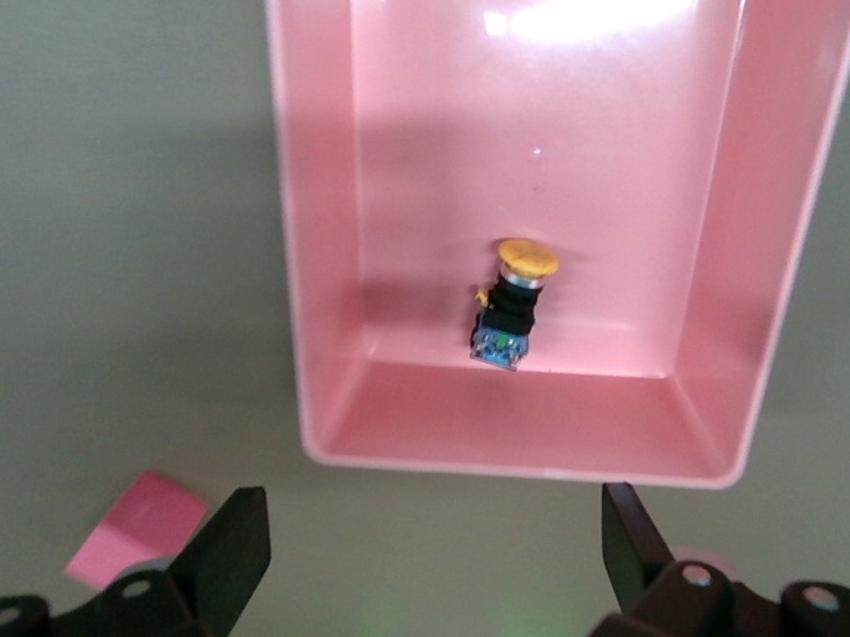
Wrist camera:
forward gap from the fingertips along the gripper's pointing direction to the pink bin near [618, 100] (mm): 185
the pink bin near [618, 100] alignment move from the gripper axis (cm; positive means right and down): (+9.8, -14.8)
